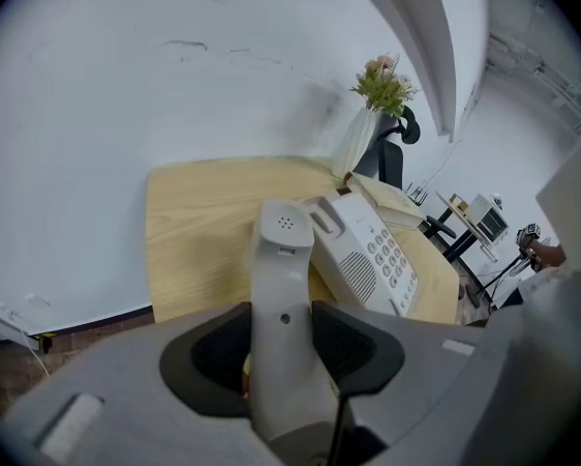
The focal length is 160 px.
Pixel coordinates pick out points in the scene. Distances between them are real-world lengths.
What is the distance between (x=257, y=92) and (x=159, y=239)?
1.219 feet

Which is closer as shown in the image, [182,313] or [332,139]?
[182,313]

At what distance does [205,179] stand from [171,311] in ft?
0.827

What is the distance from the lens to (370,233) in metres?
0.223

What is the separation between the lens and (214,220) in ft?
0.731

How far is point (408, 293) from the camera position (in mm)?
202

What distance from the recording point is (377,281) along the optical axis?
0.181 meters

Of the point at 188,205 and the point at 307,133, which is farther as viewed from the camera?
the point at 307,133

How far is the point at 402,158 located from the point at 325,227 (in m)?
1.024

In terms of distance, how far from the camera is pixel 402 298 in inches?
7.47

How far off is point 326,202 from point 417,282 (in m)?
0.213

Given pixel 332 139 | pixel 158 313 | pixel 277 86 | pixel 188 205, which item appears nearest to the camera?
pixel 158 313

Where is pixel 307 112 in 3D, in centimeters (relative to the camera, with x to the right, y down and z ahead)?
(5.6, -36.1, 39.6)

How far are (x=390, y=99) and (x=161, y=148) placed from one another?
0.551 metres

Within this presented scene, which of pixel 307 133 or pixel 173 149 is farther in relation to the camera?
pixel 307 133

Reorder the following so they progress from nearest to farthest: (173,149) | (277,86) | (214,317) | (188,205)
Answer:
1. (214,317)
2. (188,205)
3. (173,149)
4. (277,86)

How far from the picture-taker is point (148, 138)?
8.44 inches

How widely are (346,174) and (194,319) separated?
474mm

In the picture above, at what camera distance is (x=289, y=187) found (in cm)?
34.7

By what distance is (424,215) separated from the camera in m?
0.388

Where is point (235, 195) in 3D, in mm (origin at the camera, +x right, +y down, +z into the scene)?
(-103, -71, 276)

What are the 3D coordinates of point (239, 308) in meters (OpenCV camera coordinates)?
(-0.030, 0.045, 0.084)

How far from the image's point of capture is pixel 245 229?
23.0 centimetres
